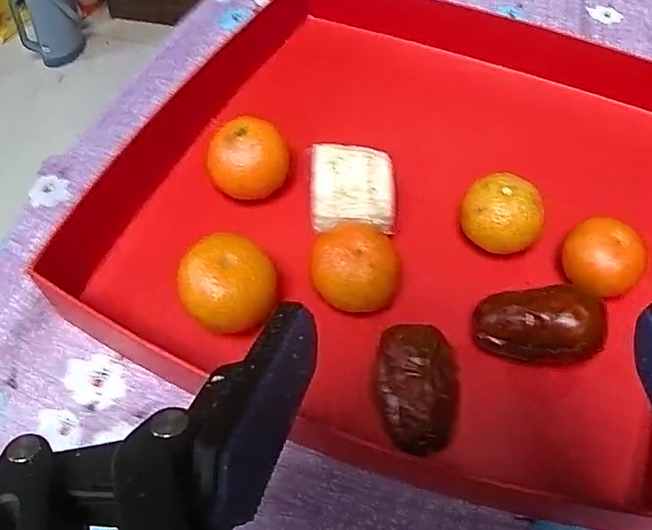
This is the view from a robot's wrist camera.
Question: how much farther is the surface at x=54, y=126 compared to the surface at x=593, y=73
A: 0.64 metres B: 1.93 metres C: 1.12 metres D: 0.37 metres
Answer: C: 1.12 metres

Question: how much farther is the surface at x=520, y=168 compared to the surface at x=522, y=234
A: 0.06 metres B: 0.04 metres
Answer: B: 0.04 metres

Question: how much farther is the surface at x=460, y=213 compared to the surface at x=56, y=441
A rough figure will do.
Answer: 0.05 metres

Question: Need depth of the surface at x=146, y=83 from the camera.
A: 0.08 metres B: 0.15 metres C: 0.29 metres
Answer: C: 0.29 metres

